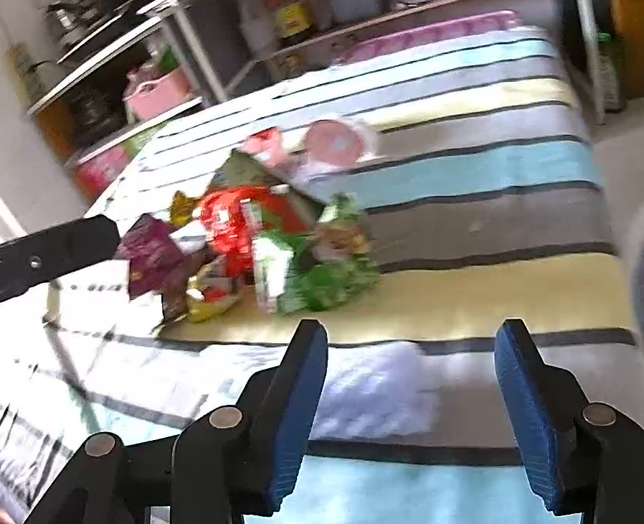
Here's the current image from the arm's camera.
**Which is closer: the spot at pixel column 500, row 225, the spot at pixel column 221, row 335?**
spot at pixel column 500, row 225

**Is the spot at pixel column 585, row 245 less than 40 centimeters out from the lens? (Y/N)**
Y

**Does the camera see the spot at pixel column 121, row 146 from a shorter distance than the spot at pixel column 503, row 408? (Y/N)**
N

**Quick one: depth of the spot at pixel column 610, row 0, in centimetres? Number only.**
84.7

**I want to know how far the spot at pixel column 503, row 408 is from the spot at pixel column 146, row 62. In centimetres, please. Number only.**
136.2

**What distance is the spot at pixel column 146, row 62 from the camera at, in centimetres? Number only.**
118.0

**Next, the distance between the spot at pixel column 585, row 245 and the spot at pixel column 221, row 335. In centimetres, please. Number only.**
20.4

